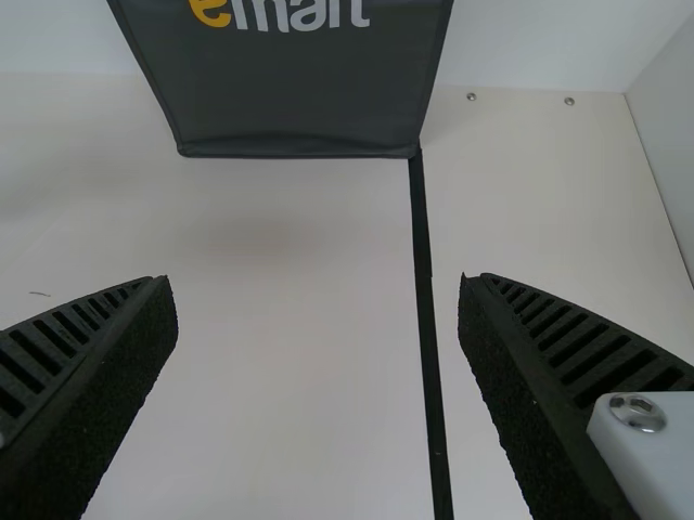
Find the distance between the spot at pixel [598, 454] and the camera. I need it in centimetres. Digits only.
6.1

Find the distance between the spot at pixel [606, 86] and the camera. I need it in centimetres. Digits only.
59.8

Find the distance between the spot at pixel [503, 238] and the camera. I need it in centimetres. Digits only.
49.5

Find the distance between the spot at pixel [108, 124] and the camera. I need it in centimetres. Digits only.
54.1

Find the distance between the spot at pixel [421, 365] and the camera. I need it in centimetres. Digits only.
42.9

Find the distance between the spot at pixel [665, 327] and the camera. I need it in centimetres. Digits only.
45.9

